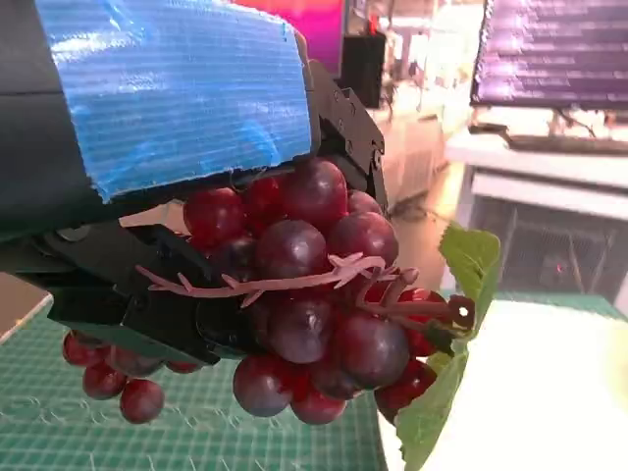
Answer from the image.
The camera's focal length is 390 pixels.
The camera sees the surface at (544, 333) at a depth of 30.6 cm.
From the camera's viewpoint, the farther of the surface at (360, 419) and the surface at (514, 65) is the surface at (514, 65).
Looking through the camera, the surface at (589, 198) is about 109.1 cm away.
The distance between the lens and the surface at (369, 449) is 24.8 cm.
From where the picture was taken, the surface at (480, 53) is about 114.2 cm away.
